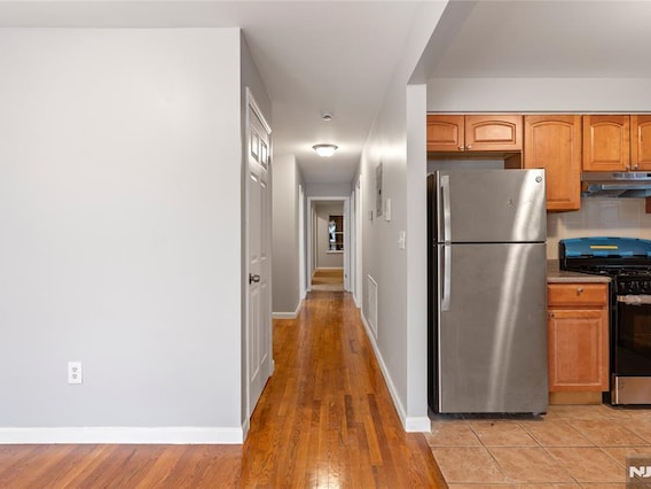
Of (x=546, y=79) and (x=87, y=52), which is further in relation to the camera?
(x=546, y=79)

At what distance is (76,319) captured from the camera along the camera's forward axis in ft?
7.72

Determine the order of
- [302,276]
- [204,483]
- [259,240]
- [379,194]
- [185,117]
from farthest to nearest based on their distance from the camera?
[302,276], [379,194], [259,240], [185,117], [204,483]

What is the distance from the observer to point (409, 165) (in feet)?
8.01

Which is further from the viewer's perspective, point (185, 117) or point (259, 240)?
point (259, 240)

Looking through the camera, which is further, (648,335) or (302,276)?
(302,276)

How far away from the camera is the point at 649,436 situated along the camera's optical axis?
2332 millimetres

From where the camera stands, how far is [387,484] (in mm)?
1900

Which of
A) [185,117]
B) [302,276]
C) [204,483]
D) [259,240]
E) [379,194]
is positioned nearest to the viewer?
[204,483]

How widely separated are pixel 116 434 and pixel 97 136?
67.9 inches

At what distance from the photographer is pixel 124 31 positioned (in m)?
2.33

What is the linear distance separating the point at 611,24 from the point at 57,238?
11.2 ft

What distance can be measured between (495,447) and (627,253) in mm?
2082

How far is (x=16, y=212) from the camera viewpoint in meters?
2.34

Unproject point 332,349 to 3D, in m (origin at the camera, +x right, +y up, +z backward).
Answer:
(0.08, -1.11, -4.25)

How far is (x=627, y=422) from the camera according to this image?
8.25ft

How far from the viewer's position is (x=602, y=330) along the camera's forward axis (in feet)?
8.89

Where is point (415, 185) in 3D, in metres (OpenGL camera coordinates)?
(0.55, 0.36, -2.45)

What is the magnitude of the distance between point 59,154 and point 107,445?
5.55ft

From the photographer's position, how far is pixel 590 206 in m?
3.32

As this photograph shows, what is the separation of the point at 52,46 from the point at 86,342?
172cm

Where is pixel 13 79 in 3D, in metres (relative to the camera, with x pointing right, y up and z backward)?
(-1.80, 0.95, -2.33)

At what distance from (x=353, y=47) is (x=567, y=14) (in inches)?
47.6
